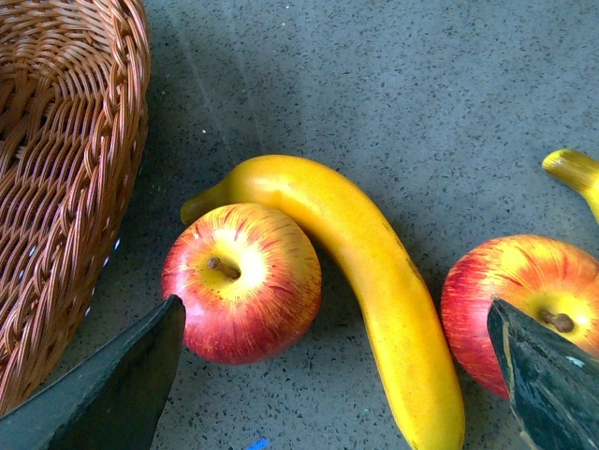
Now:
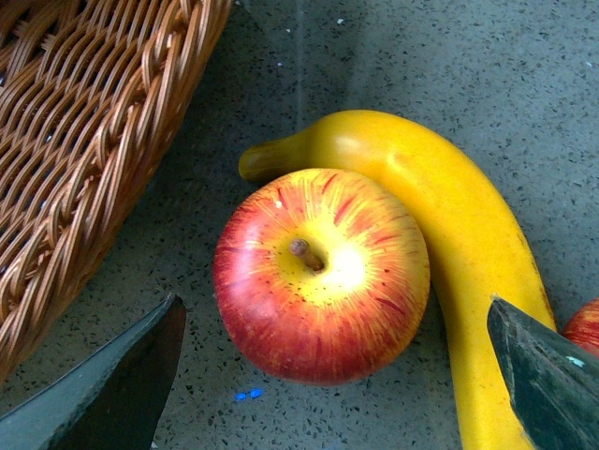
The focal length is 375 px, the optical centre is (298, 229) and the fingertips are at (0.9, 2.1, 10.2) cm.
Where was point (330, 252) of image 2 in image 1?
[239, 262]
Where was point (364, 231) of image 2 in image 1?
[255, 242]
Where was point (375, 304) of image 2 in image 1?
[269, 290]
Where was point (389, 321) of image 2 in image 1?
[282, 300]
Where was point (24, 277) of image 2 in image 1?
[22, 321]
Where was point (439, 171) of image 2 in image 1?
[318, 189]
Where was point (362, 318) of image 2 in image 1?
[261, 301]
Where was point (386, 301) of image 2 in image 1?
[276, 287]
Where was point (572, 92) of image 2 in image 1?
[427, 108]
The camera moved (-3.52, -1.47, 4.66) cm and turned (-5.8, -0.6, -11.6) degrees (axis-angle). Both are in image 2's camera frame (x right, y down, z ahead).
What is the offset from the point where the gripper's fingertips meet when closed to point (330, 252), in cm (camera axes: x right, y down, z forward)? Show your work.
Same point in image 1: (239, 262)
Lens distortion: small
With the camera's turn undone = (239, 262) rotated by (5.8, 0.6, 11.6) degrees = (242, 212)
Parallax in x = 242 - 330 = -88 px
Pixels from centre = 242 - 298 = -56 px
Depth = (focal length * move right - pixels from centre * move ahead) / parallax = (375 * (-3.52) - (-56) * 4.66) / (-88) = (-1320 - (-260.96)) / (-88) = -1059.04 / (-88) = 12.0 cm
Right of the camera = (x - centre x) * depth / focal length = (330 - 298) * 12.0 / 375 = 1.0 cm
Down from the camera = (y - centre y) * depth / focal length = (252 - 229) * 12.0 / 375 = 0.7 cm
Offset = (right, down, depth) - fingertips = (1.0, 0.7, 12.0) - (0.9, 2.1, 10.2) = (0.1, -1.4, 1.8) cm
Between the fingers? no
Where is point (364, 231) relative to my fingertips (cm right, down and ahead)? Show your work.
Same point in image 1: (255, 242)
Lens distortion: small
With the camera's turn undone = (255, 242) rotated by (5.8, 0.6, 11.6) degrees = (261, 196)
Parallax in x = 261 - 364 = -103 px
Pixels from centre = 261 - 298 = -37 px
Depth = (focal length * move right - pixels from centre * move ahead) / parallax = (375 * (-3.52) - (-37) * 4.66) / (-103) = (-1320 - (-172.42)) / (-103) = -1147.58 / (-103) = 11.1 cm
Right of the camera = (x - centre x) * depth / focal length = (364 - 298) * 11.1 / 375 = 2.0 cm
Down from the camera = (y - centre y) * depth / focal length = (231 - 229) * 11.1 / 375 = 0.1 cm
Offset = (right, down, depth) - fingertips = (2.0, 0.1, 11.1) - (0.9, 2.1, 10.2) = (1.1, -2.0, 0.9) cm
Between the fingers? no
